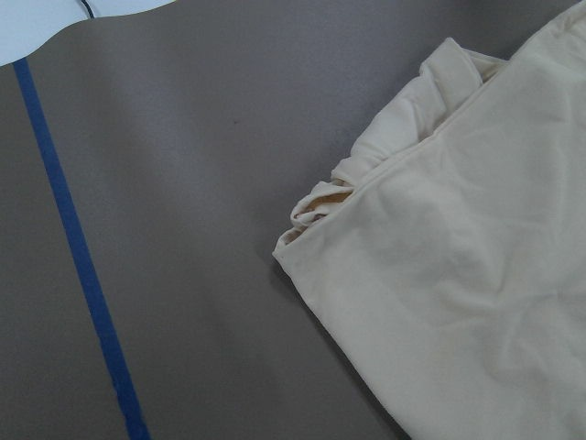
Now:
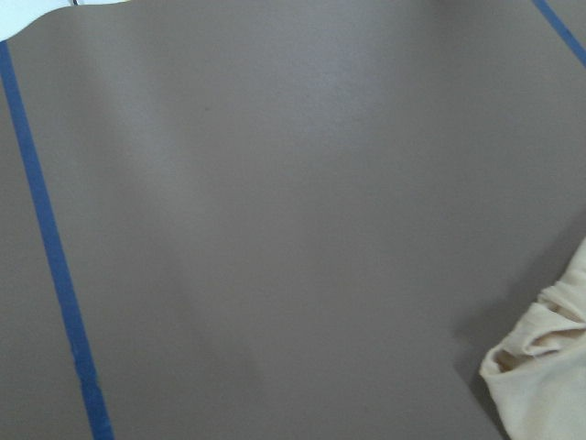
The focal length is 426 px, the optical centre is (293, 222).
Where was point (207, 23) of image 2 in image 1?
[231, 32]
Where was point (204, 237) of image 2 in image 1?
[241, 258]
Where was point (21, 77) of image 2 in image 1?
[45, 97]
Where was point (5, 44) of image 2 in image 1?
[26, 60]
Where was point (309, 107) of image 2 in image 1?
[342, 116]
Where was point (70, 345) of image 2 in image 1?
[108, 376]
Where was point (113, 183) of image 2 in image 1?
[144, 204]
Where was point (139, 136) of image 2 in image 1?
[168, 153]
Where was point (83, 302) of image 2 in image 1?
[120, 331]
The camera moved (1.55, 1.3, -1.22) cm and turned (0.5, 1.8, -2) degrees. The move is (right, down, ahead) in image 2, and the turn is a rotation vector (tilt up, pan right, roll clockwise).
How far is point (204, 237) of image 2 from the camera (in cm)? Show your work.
In image 1: (241, 258)
Lens distortion: small
With the camera's turn undone = (241, 258) rotated by (-0.5, -1.8, 2) degrees = (226, 260)
Parallax in y = 260 - 237 = 23 px
Pixels from centre = 260 - 222 = 38 px
Depth = (focal length * move down - pixels from centre * move ahead) / parallax = (426 * 1.3 - 38 * (-1.22)) / 23 = (553.8 - (-46.36)) / 23 = 600.16 / 23 = 26.1 cm
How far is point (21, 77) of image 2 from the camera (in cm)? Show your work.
In image 1: (45, 97)
Lens distortion: small
With the camera's turn undone = (45, 97) rotated by (-0.5, -1.8, 2) degrees = (32, 90)
Parallax in y = 90 - 77 = 13 px
Pixels from centre = 90 - 222 = -132 px
Depth = (focal length * move down - pixels from centre * move ahead) / parallax = (426 * 1.3 - (-132) * (-1.22)) / 13 = (553.8 - 161.04) / 13 = 392.76 / 13 = 30.2 cm
